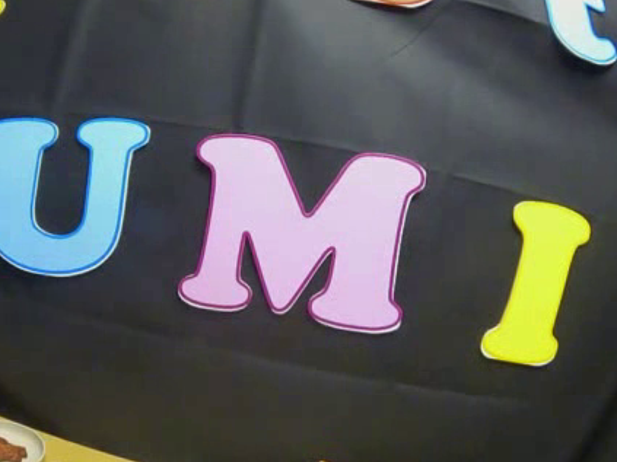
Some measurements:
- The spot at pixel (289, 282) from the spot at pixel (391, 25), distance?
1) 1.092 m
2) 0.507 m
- 2
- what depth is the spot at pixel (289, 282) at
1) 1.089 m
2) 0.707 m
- 2
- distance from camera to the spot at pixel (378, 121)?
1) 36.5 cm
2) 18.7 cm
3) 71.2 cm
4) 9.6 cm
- 3
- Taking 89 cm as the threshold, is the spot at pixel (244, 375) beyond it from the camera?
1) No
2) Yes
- 1
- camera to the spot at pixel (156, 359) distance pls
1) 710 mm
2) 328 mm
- 1
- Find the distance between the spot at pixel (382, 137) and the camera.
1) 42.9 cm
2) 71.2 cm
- 2
